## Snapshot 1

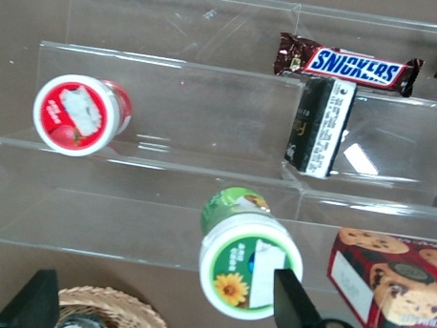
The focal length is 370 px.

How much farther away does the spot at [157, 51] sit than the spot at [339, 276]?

12.7 centimetres

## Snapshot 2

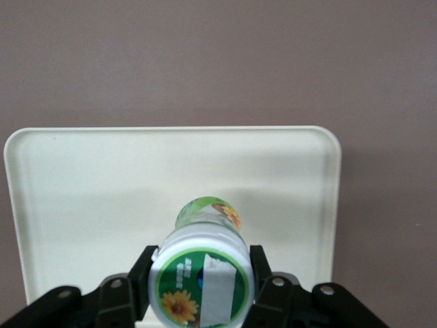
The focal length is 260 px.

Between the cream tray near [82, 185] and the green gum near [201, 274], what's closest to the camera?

the green gum

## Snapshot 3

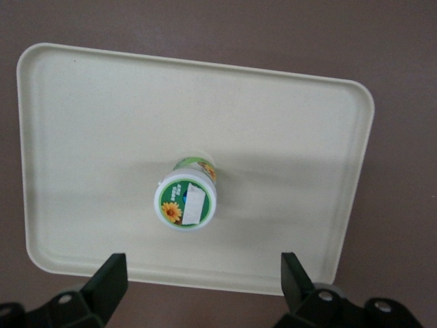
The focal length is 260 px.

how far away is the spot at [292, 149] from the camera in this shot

30.1 centimetres

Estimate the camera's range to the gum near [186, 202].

22.5 centimetres

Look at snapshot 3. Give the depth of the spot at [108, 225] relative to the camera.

31.9 centimetres

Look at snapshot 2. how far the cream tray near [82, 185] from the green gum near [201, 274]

24.4 centimetres

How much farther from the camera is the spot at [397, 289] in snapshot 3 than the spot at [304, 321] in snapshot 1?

23.7 centimetres

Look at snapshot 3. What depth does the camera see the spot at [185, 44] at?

27.7 centimetres

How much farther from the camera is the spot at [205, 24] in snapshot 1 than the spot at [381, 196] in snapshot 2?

8.2 centimetres

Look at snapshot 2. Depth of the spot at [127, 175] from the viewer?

30.9 centimetres

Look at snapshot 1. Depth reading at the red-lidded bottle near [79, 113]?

23.5 centimetres

